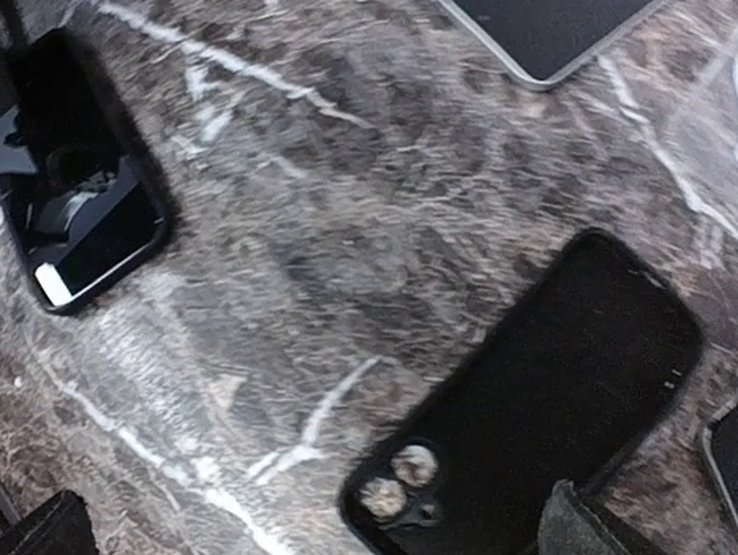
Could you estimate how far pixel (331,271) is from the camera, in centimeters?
21.5 centimeters.
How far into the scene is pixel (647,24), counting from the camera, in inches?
8.9 inches.
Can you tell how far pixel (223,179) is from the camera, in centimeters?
22.6 centimeters.
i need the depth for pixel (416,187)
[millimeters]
219 millimeters.
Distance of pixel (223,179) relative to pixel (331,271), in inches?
2.5 inches.
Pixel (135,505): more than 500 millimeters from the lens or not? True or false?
False.
